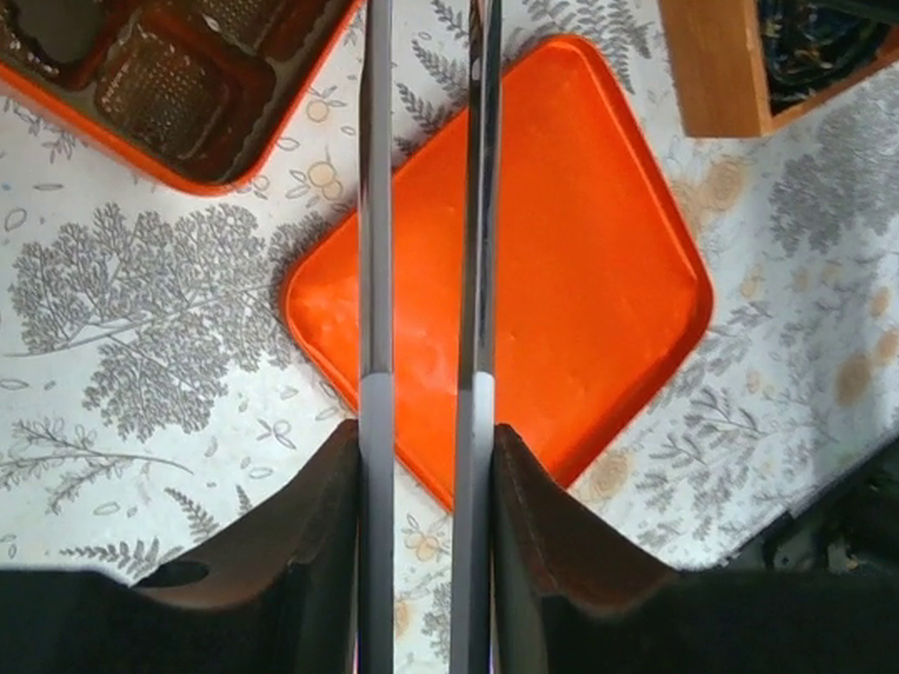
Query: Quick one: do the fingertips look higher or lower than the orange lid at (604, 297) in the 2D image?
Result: The fingertips are lower in the 2D image.
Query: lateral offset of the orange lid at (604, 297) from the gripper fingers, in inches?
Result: For the orange lid at (604, 297): 3.4 in to the right.
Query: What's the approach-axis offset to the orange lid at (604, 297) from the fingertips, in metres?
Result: About 0.171 m, forward only.
